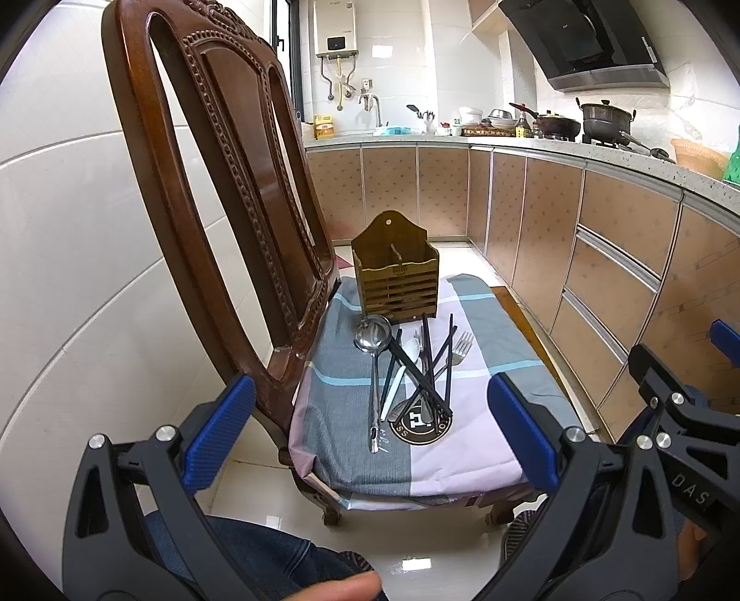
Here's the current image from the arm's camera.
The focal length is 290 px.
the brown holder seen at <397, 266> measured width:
14.1 cm
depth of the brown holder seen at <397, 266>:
46.0 cm
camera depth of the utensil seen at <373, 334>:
47.6 cm
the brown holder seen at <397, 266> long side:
20.3 cm
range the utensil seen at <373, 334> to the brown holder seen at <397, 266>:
12.1 cm
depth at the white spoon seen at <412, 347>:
46.7 cm
